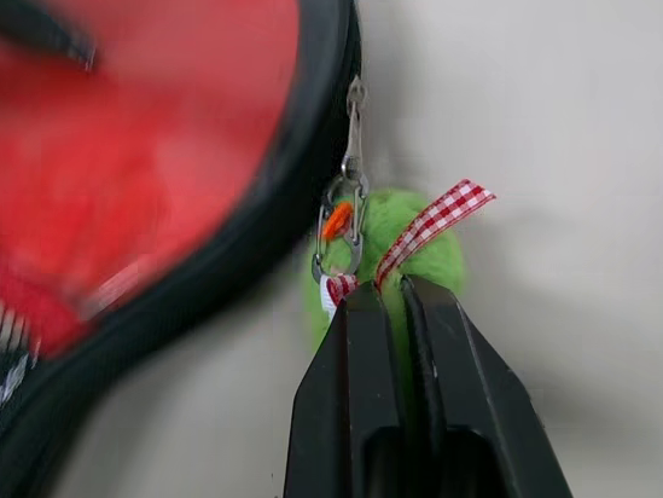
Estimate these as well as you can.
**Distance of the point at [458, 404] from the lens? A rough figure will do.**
about 0.06 metres

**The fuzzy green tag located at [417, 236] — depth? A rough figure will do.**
about 0.10 metres

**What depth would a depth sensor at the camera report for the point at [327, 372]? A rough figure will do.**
about 0.07 metres

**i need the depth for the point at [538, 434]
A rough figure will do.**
about 0.06 metres

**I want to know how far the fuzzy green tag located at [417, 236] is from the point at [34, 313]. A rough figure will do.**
about 0.09 metres

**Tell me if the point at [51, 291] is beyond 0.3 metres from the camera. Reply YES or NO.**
NO

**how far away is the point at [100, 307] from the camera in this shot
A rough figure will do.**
about 0.11 metres

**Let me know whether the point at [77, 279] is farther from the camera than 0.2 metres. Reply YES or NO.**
NO

